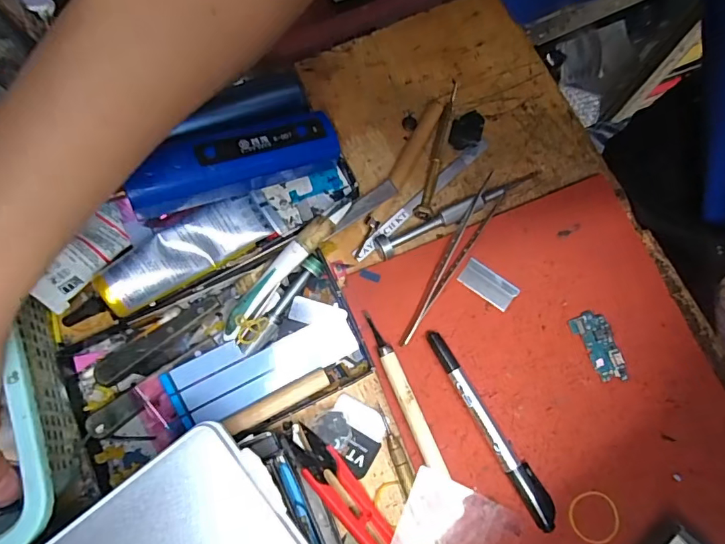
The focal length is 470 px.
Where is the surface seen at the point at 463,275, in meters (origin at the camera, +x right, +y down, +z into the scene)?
(0.067, 0.002, 0.313)

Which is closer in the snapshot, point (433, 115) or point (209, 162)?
point (209, 162)

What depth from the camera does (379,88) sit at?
0.352 metres

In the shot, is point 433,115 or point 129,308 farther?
point 433,115

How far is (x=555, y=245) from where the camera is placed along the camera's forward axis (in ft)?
1.034

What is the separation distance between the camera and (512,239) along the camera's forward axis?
316 millimetres

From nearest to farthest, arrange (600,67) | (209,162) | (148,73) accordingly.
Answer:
(148,73), (209,162), (600,67)

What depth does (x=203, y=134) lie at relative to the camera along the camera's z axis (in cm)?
28.8

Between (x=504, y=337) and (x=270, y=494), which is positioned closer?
(x=270, y=494)

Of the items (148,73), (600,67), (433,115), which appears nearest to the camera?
(148,73)

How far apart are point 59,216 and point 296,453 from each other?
0.172 metres

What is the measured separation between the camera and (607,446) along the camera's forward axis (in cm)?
28.5

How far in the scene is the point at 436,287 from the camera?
0.996 feet

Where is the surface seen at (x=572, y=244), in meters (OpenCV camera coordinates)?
(0.143, -0.019, 0.314)

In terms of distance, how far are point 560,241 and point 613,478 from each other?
15.1cm

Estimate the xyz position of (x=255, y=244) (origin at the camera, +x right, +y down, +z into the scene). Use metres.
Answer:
(-0.070, -0.018, 0.315)

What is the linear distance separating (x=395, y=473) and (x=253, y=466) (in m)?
0.099

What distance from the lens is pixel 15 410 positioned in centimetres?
23.3

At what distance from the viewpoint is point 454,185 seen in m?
0.333

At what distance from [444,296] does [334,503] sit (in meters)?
0.141

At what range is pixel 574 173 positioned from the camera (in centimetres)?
33.1

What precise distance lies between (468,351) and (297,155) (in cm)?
16.5

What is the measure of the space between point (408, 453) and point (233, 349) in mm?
124
